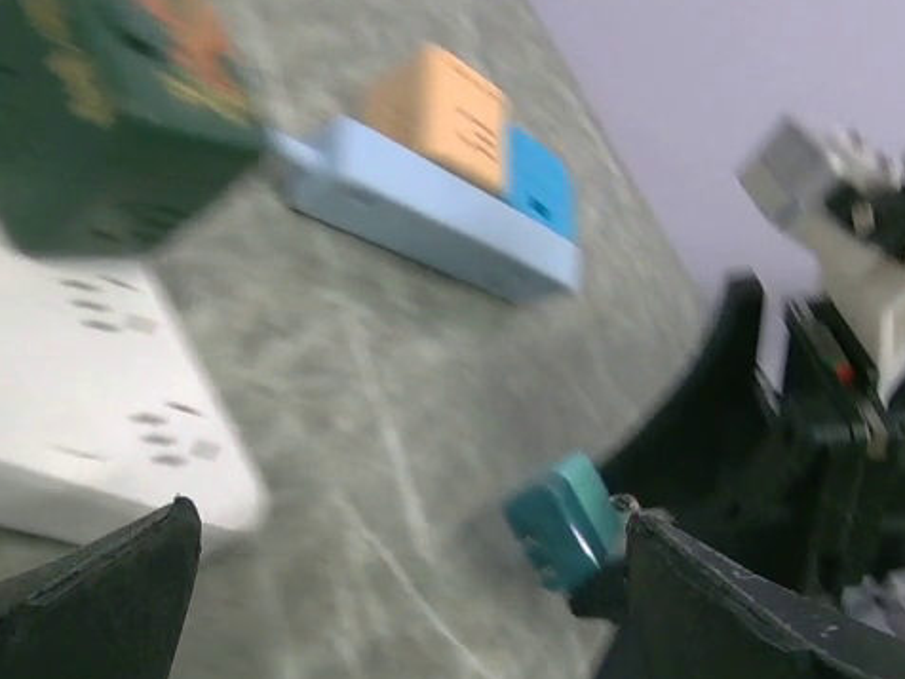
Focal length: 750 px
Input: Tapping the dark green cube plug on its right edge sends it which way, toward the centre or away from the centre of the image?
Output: Away from the centre.
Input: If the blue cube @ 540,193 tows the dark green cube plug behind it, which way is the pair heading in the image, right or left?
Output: Right.
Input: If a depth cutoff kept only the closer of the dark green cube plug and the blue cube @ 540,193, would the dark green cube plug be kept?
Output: Yes.
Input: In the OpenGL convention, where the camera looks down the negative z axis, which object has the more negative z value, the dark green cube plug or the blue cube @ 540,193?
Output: The blue cube.
